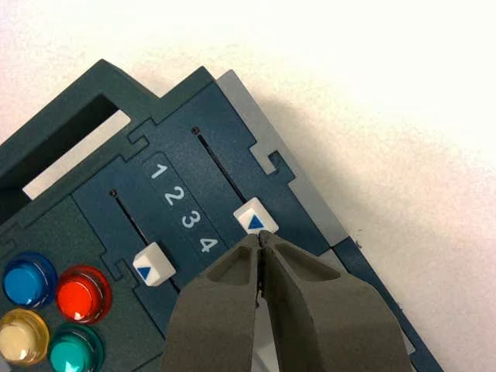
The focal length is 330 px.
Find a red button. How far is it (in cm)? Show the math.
Position in the image: (83, 286)
Edge pixels: (84, 266), (84, 322)
Size in the image = 322 − 266 = 56 px
Real size ≈ 3.0 cm
Depth = focal length × real size ÷ size in the image = 330 × 3.0 ÷ 56 = 17.7 cm
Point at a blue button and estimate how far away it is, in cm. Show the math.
Position in the image: (30, 275)
Edge pixels: (24, 307), (34, 252)
Size in the image = √((34 − 24)² + (307 − 252)²) = 56 px
Real size ≈ 3.0 cm
Depth = focal length × real size ÷ size in the image = 330 × 3.0 ÷ 56 = 17.7 cm
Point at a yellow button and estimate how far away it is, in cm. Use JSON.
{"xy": [23, 335], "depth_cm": 18.2}
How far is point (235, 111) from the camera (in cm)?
16.3
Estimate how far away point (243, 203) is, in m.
0.166
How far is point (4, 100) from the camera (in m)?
0.284
